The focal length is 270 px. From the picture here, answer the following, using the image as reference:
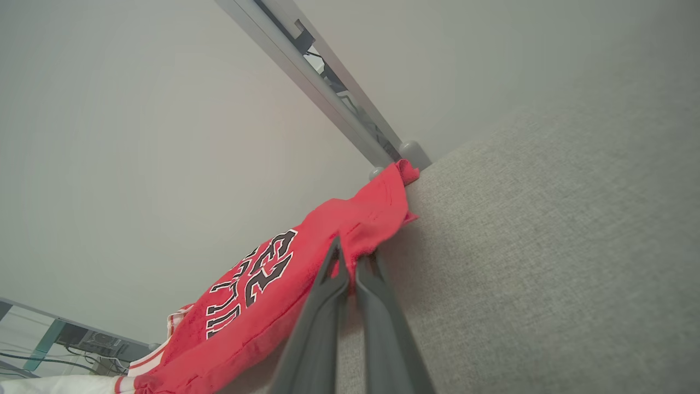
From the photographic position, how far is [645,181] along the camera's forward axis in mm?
120

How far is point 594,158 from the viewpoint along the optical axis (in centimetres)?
14.5

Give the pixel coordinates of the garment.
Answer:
(306, 268)

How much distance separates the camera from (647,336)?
0.293ft
